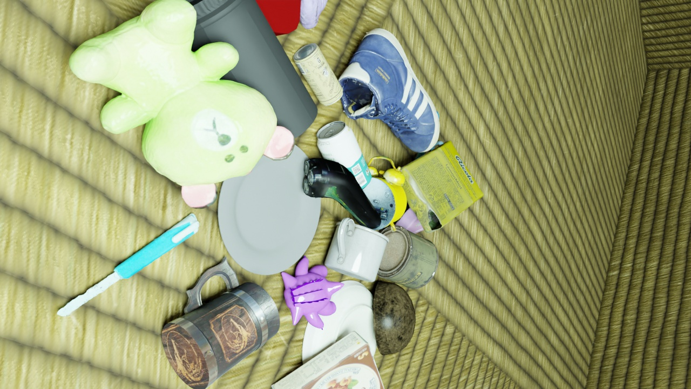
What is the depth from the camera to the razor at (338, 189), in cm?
70.0
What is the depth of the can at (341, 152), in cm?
72.6
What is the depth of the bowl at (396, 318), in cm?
83.1
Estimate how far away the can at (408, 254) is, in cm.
83.0
